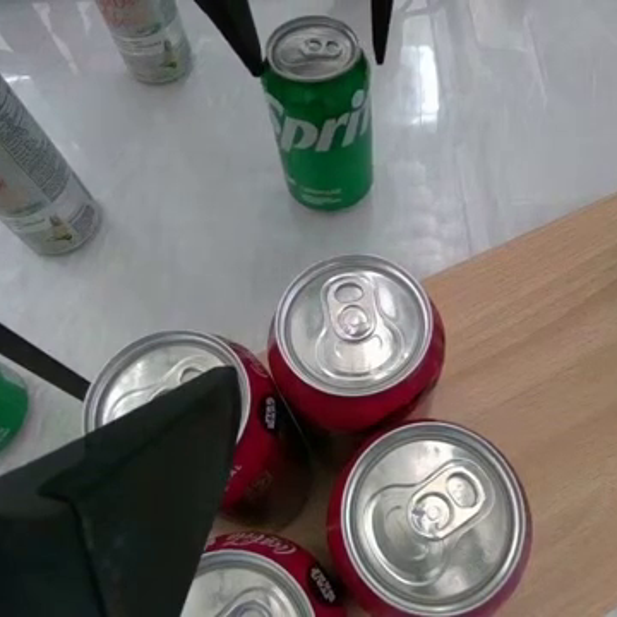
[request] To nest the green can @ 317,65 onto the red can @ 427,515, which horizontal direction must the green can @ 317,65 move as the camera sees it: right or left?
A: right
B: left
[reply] A
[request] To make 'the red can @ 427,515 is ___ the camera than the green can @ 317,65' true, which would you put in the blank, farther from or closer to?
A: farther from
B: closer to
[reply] B
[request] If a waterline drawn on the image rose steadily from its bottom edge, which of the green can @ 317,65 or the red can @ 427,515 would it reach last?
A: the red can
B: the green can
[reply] B
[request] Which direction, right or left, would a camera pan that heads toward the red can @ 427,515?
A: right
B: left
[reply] A
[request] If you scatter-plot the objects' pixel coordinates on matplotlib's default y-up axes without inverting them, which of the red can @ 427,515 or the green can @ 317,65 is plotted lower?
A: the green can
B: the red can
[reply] A
